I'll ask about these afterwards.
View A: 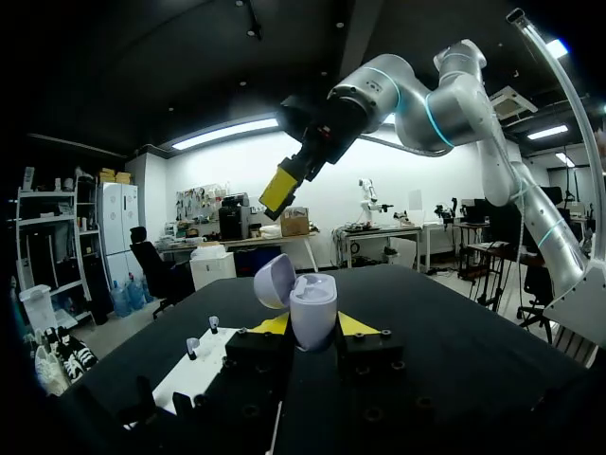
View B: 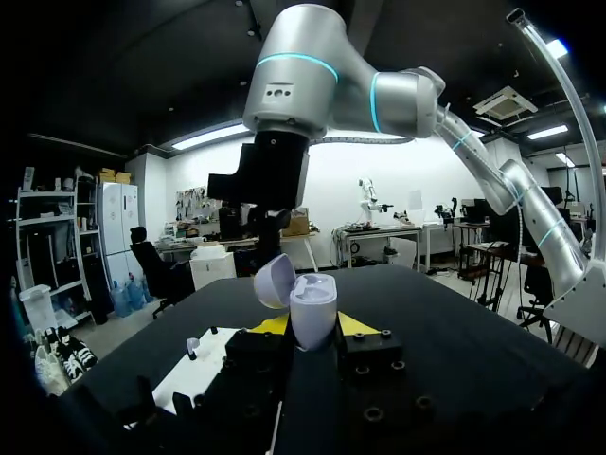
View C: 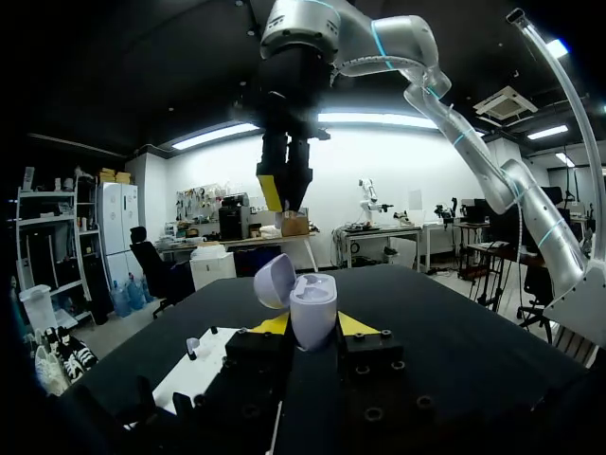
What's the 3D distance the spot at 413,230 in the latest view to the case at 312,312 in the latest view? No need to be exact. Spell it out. Two hundred forty-seven centimetres.
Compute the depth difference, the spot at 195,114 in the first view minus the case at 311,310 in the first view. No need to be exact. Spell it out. Two hundred thirty-eight centimetres.
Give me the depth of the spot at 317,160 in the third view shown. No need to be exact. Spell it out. Three hundred six centimetres.
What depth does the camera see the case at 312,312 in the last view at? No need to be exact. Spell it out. Ten centimetres.
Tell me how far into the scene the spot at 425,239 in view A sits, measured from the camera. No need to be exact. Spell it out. Two hundred eighty-two centimetres.
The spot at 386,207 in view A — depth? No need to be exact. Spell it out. Two hundred sixty centimetres.
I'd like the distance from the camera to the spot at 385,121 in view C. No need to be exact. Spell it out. Two hundred seventy centimetres.
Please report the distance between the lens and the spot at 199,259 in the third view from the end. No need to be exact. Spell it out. One hundred ninety-two centimetres.
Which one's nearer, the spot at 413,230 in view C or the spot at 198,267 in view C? The spot at 198,267 in view C.
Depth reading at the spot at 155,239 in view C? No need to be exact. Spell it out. Two hundred sixty-seven centimetres.
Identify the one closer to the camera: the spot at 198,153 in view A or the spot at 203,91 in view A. The spot at 203,91 in view A.
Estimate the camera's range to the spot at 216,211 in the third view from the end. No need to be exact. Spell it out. Three hundred centimetres.
